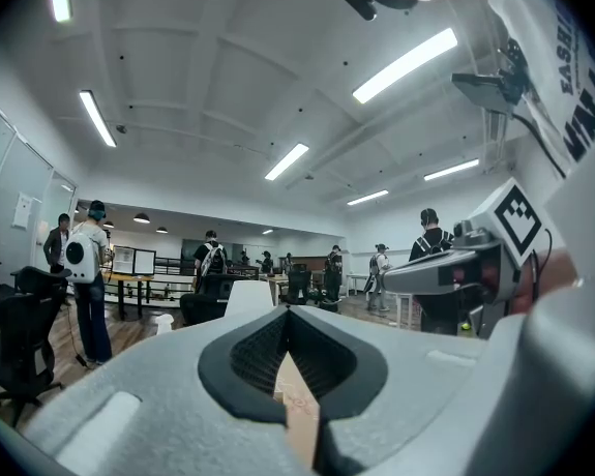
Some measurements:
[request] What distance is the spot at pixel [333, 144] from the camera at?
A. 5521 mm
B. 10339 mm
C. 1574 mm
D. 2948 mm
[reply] D
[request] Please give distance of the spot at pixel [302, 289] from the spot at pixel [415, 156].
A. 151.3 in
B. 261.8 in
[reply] A
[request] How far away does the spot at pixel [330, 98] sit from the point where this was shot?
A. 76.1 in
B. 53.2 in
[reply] A
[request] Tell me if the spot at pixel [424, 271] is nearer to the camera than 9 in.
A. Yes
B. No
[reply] A
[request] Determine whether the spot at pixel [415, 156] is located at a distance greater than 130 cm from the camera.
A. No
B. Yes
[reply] B
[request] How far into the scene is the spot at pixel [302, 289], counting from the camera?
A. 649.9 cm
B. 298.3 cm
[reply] B
